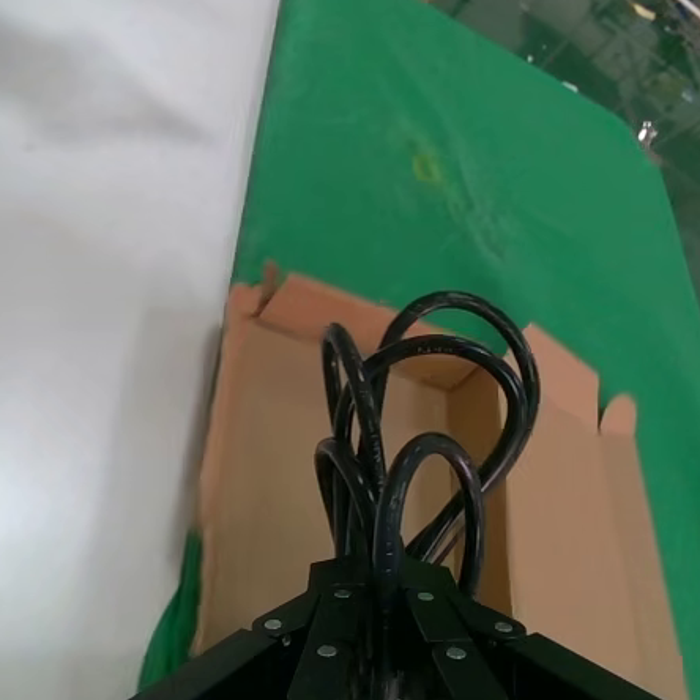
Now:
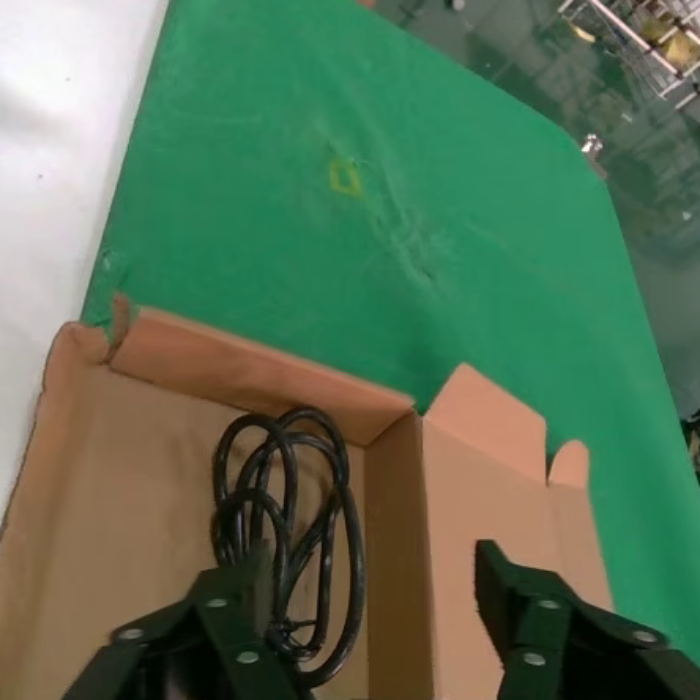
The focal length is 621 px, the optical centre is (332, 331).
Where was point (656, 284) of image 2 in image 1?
out of view
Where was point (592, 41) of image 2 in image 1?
[652, 18]
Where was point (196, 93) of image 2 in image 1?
[304, 98]
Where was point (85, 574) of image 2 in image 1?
[250, 469]
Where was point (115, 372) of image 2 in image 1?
[261, 324]
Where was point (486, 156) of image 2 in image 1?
[548, 146]
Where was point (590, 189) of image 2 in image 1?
[644, 175]
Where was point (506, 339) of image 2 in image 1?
[565, 308]
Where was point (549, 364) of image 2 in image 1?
[602, 331]
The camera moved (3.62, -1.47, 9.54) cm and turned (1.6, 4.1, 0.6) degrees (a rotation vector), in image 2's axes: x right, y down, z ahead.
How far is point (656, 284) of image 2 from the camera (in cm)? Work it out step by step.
Same point in image 1: out of view, so can't triangulate
Depth ≈ 279.7 cm
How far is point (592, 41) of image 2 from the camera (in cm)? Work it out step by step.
Same point in image 1: (652, 18)
Lens distortion: small
With the camera's turn undone = (652, 18) rotated by (-1.6, -4.1, -0.6) degrees = (591, 46)
Shift in y = 46 − 41 = 5 px, too small to triangulate
Depth ≈ 383.5 cm
